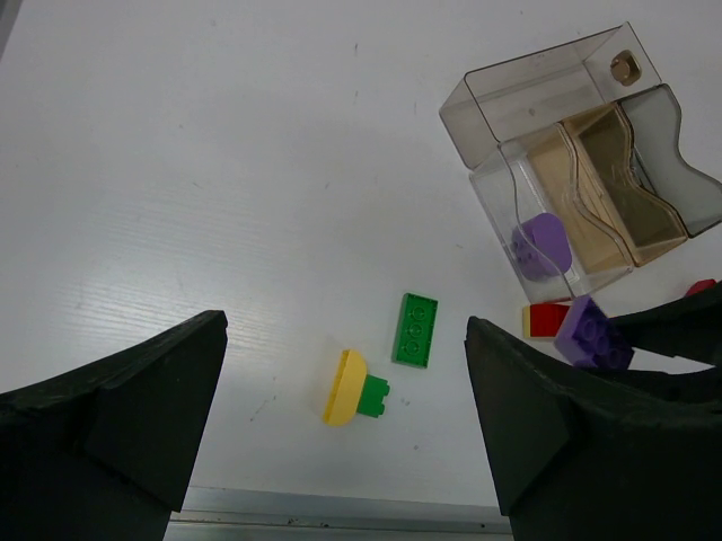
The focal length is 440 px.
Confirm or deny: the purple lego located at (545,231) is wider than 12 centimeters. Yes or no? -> no
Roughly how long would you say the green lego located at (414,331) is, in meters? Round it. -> approx. 0.06 meters
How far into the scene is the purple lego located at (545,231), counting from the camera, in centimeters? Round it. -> approx. 43 centimeters
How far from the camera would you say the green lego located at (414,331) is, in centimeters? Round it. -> approx. 41 centimeters
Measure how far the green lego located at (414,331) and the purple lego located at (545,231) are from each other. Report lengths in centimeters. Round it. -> approx. 16 centimeters
